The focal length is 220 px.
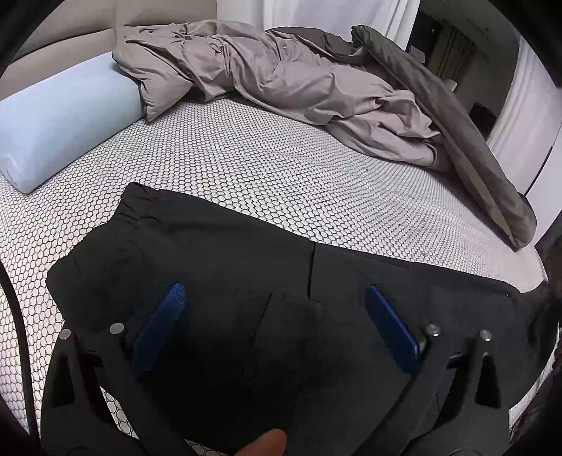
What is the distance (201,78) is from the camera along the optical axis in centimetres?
44.0

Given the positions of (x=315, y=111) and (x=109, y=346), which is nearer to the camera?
(x=109, y=346)

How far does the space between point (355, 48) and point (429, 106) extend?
38.2 centimetres

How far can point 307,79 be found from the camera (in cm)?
48.3

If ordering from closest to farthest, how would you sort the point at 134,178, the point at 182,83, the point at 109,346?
the point at 109,346, the point at 134,178, the point at 182,83

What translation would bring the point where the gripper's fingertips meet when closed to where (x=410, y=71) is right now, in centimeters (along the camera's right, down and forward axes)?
(45.9, -55.8, 36.2)

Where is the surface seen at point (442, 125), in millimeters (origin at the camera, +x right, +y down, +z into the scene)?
(483, -291, 441)

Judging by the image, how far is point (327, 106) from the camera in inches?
19.04

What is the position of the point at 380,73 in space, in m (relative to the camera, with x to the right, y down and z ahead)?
(0.385, -0.563, 0.591)

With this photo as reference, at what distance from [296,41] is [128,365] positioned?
960 millimetres

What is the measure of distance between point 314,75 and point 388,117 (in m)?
0.226

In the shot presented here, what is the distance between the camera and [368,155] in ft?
1.591

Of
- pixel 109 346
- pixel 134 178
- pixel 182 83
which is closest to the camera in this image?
pixel 109 346

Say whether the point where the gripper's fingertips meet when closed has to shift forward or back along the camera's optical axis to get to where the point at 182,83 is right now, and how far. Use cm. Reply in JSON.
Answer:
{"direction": "forward", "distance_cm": 27.8}

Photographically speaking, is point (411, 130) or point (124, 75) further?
point (411, 130)

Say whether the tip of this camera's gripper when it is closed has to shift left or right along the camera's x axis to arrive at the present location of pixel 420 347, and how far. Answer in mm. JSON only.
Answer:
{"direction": "right", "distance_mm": 55}

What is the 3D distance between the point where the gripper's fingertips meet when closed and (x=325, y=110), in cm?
49.4

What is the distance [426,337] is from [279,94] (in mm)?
570

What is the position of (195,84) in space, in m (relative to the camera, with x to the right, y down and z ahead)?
(-0.203, -0.356, 0.437)

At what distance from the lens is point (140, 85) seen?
0.348 meters

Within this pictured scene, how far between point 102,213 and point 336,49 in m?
0.908

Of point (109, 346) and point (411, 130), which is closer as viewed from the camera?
point (109, 346)

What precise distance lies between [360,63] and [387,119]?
0.399 meters

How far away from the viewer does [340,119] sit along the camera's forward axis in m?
0.482

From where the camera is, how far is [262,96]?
0.494m

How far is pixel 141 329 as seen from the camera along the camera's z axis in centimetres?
6.8

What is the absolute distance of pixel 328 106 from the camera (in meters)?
0.483
